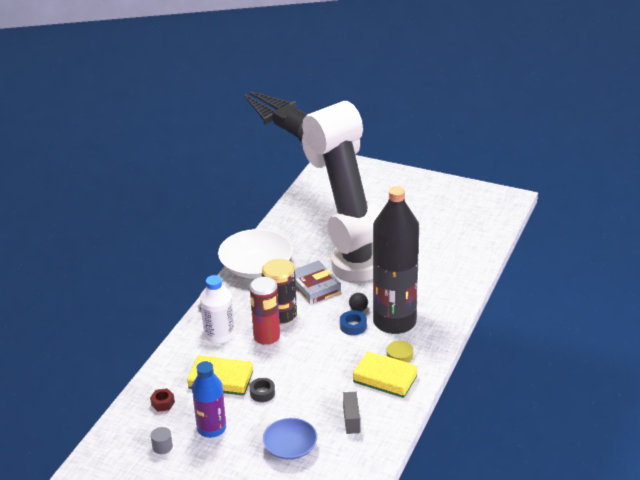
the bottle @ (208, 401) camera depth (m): 1.98
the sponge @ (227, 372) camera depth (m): 2.14
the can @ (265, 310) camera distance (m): 2.18
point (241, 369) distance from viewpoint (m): 2.14
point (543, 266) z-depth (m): 3.58
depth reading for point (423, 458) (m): 2.94
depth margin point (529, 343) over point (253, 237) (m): 0.81
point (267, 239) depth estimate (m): 2.48
